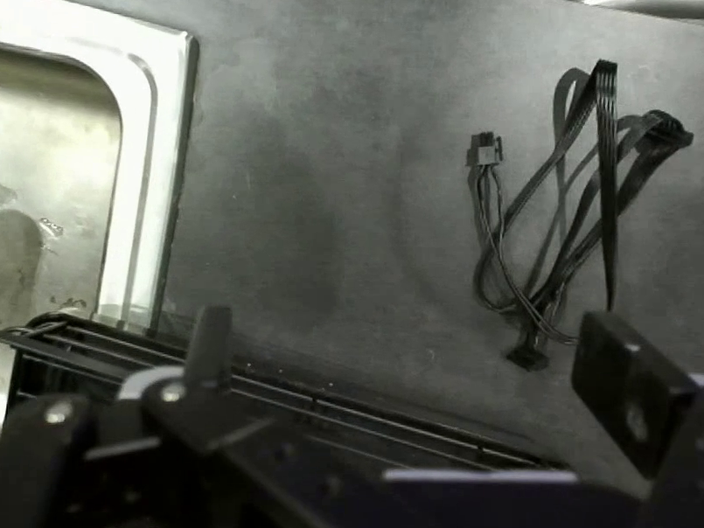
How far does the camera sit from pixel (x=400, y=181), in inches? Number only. 17.0
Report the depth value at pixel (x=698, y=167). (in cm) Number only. 42.3
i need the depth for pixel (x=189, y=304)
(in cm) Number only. 45.2
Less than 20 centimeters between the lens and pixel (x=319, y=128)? No.
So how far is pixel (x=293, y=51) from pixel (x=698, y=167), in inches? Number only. 10.4
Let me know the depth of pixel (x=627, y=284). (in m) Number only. 0.440
